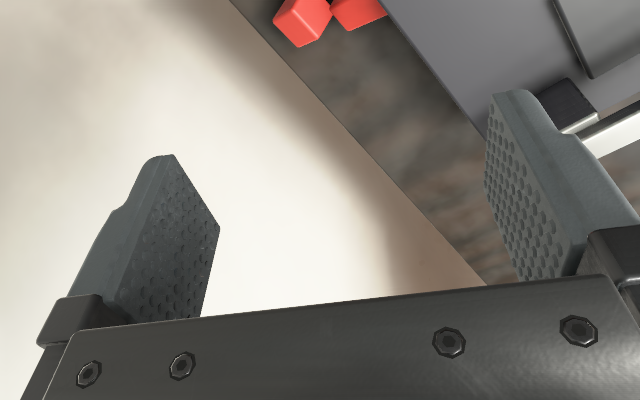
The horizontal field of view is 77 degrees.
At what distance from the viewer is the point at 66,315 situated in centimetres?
8.7

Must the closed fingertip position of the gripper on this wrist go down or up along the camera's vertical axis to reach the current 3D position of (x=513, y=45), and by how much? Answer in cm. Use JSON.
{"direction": "up", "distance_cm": 6.8}

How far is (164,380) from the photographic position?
66 mm

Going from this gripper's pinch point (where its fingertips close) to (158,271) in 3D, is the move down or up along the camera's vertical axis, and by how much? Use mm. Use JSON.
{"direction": "down", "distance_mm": 29}

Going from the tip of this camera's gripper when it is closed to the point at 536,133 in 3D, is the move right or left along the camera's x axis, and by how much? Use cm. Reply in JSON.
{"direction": "right", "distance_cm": 4.6}

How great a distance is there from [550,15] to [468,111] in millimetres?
59

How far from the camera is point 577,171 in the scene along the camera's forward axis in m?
0.083

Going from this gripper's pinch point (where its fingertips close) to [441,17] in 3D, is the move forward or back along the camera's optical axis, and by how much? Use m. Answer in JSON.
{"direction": "forward", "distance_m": 0.061}

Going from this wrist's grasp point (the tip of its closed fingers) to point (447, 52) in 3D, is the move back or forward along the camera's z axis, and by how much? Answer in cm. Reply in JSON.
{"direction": "forward", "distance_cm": 7.3}

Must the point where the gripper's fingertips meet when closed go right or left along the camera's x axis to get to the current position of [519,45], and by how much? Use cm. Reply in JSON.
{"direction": "right", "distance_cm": 9.6}

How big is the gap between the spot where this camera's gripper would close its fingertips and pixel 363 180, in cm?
59.1

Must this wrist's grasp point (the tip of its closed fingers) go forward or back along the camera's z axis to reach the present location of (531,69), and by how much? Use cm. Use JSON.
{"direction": "forward", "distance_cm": 8.0}

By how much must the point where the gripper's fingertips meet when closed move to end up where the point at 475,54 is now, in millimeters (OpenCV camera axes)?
(75, -65, 74)

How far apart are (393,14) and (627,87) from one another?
0.138 metres

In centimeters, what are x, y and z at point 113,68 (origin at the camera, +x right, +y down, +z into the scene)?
(-17.9, -11.4, 34.7)

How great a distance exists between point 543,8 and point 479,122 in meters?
0.066

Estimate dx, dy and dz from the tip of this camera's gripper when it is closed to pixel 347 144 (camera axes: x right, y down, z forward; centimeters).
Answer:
(4.6, -9.2, 60.0)

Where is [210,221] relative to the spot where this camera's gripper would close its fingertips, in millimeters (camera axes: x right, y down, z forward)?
(-44, 17, 13)

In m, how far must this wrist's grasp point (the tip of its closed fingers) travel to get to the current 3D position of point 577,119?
0.139

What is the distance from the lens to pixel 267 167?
1.567 feet
